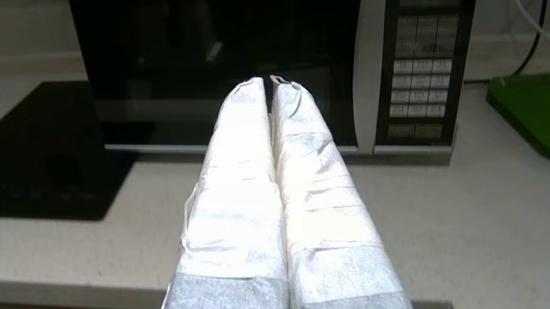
Question: 30 centimetres — is the spot at <472, 179> closer than that to the camera? Answer yes or no.
Answer: no

Question: The spot at <411, 82> vs the spot at <38, 120>: is the first one nearer the camera? Answer yes or no.
Answer: yes

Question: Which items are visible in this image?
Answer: Microwave, counter, wrapped gripper fingers, flat black panel, green object, cables

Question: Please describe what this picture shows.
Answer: Two gripper fingers wrapped in white and grey material extend towards the front of a microwave on a light-coloured counter, with a flat black panel to the left and a green object to the right.

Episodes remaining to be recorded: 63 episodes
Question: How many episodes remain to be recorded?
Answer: 63 episodes

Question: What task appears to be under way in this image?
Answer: Possibly approaching or operating a microwave

Question: how much further is the spot at <80, 65> than the spot at <419, 269> from the cam
Answer: 50.1 centimetres

